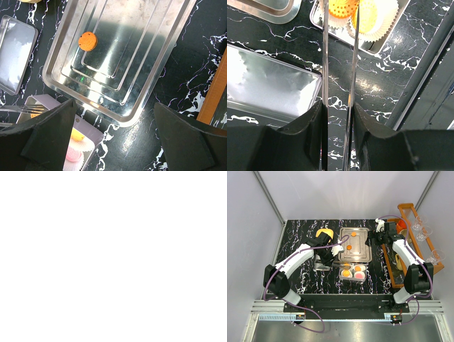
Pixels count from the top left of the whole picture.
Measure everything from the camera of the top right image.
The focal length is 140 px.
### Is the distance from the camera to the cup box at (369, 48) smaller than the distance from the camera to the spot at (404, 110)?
yes

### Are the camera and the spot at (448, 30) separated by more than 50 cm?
no

